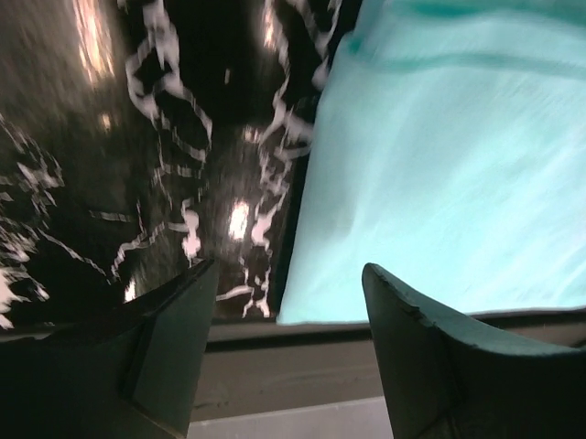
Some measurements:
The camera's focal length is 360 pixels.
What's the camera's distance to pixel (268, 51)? That's 11.7cm.
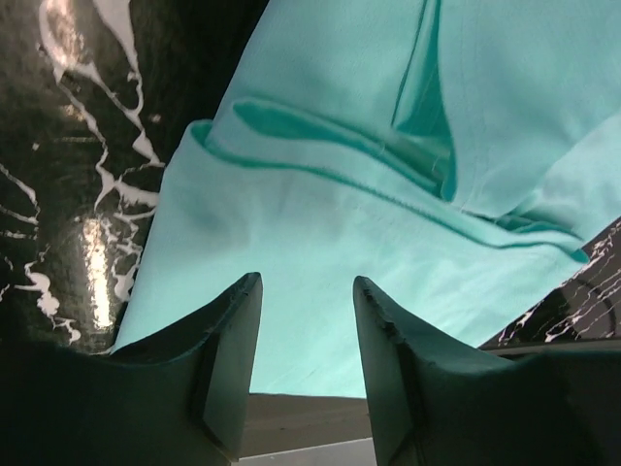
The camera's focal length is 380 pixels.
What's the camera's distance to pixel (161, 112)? That's 12.6cm.
